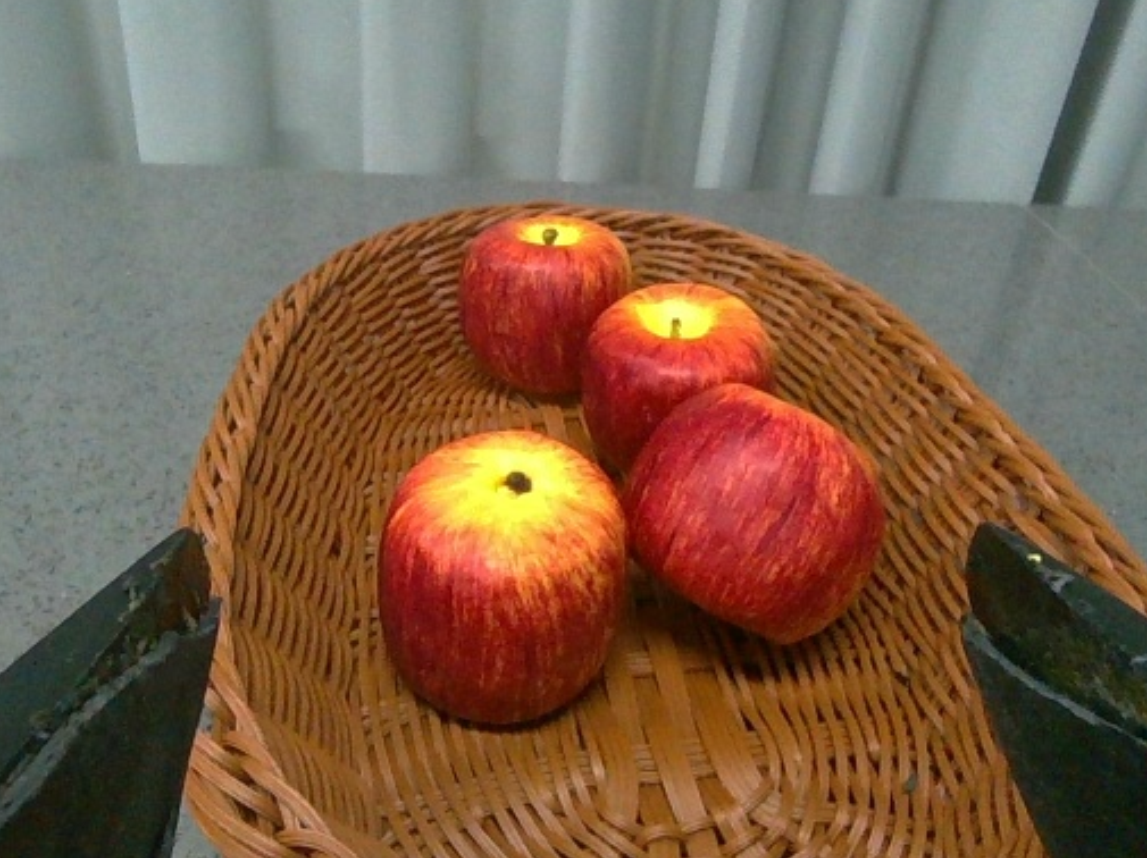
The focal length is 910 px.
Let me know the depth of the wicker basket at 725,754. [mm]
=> 236mm
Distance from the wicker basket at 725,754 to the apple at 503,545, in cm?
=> 8.4cm
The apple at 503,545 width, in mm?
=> 64mm
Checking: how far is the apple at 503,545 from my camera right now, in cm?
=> 22.0cm
